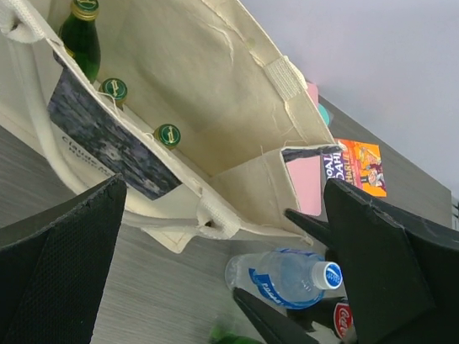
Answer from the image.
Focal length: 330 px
What left-right shift would put the TCP in line with the canvas bag at 200,66? Roughly is fine. -> left: 37 mm
Find the depth of the canvas bag at 200,66. Roughly is fine. -> around 387 mm
what's the side-to-side gap from the fingers to the green bottle at 78,36
Roughly is fine. -> left: 178 mm
Robot, how far forward along the gripper's axis is the green bottle at 78,36 from your fingertips? Roughly is fine. -> around 261 mm
